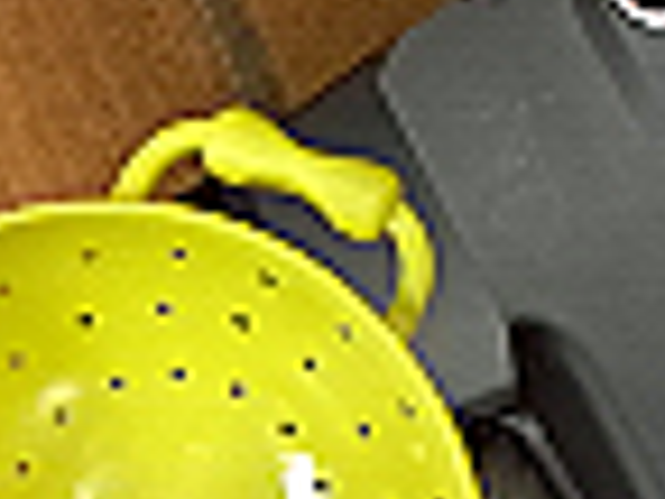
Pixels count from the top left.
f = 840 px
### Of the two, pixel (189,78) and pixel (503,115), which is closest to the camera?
Pixel (503,115).

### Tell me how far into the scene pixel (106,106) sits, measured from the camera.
971mm.

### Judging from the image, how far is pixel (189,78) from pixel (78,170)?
215mm.

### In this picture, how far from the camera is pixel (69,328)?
156mm.

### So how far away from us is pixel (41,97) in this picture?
1016mm.

